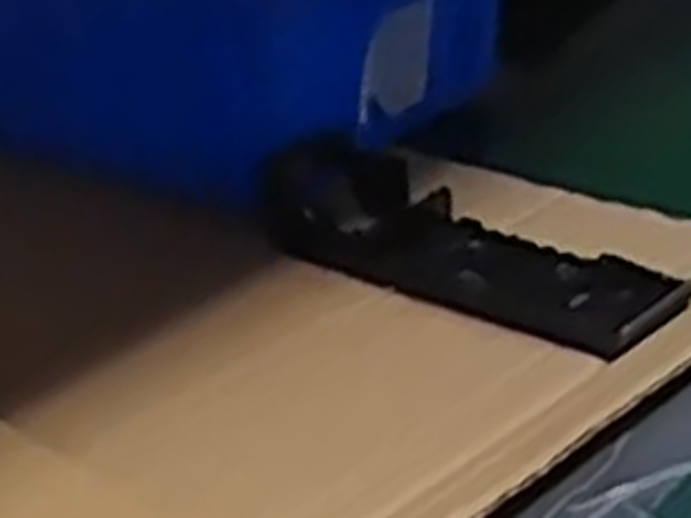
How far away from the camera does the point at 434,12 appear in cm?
92.6

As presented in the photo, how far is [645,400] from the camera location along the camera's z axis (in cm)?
64.7

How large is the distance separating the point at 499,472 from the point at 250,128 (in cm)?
29.8

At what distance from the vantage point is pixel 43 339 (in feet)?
2.235

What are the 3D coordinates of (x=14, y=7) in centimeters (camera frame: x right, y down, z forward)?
(-20.5, -15.7, 87.4)

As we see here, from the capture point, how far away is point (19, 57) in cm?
88.7

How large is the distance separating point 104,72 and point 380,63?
0.168m

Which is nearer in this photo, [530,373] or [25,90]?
[530,373]

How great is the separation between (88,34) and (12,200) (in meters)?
0.111

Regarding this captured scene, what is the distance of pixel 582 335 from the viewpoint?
698mm

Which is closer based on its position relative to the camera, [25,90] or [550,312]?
[550,312]

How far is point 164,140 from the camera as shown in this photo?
86.6 centimetres

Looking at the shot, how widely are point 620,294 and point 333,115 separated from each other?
0.208 m

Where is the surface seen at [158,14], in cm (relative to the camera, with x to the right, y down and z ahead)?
(-10.7, -14.1, 82.0)

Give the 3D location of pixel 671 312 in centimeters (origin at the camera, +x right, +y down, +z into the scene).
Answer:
(14.6, 2.3, 70.8)

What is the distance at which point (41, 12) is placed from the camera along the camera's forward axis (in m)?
0.866

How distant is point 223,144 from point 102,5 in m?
0.111

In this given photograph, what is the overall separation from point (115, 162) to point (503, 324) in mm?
291

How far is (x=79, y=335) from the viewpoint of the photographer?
0.695 meters

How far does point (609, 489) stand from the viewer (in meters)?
0.609
